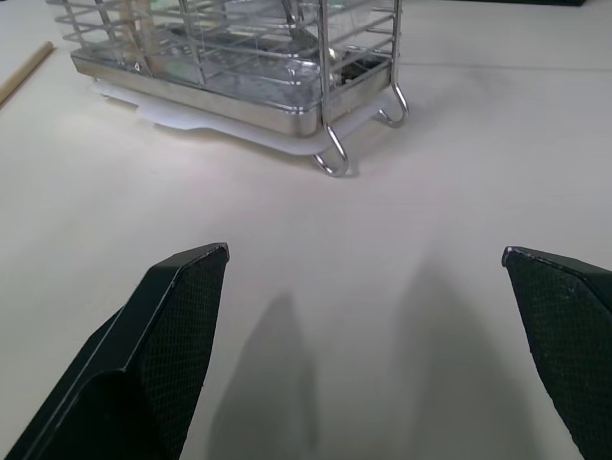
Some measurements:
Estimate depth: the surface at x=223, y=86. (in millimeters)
around 202 mm
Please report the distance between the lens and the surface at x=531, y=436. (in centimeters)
around 8.6 cm
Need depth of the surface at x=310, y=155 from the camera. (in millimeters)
around 189 mm
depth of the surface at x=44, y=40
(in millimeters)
around 405 mm
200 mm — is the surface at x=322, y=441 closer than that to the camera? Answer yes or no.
yes
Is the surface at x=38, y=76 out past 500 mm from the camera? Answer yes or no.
no
